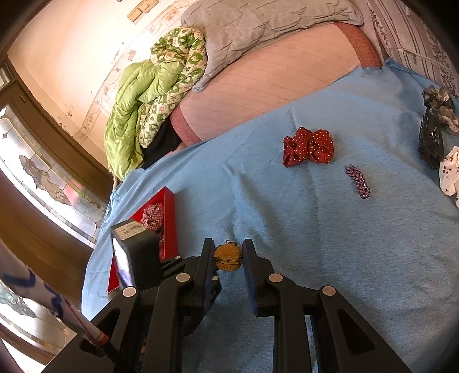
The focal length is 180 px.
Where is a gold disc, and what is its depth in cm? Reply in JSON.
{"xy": [228, 255], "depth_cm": 11.6}
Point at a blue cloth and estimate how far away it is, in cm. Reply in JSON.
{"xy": [231, 196], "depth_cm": 32.9}
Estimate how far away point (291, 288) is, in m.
0.070
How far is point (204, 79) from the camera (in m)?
0.474
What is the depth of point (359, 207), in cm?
17.0
